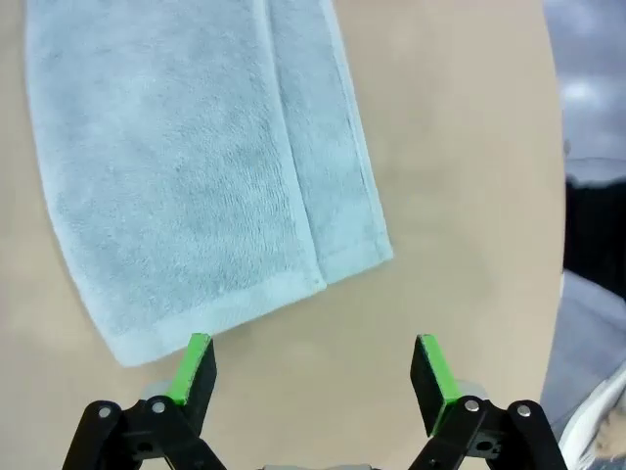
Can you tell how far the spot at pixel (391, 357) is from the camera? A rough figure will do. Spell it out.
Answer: Ten inches
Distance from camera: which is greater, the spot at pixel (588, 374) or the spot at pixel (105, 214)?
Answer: The spot at pixel (588, 374)
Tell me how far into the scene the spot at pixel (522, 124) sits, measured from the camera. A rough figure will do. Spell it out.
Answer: Ten inches
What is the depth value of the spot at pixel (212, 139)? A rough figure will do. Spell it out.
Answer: Seven inches
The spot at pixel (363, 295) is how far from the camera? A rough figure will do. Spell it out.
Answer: Nine inches
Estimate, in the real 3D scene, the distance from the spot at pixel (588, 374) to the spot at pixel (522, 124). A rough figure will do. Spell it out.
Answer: One hundred two inches
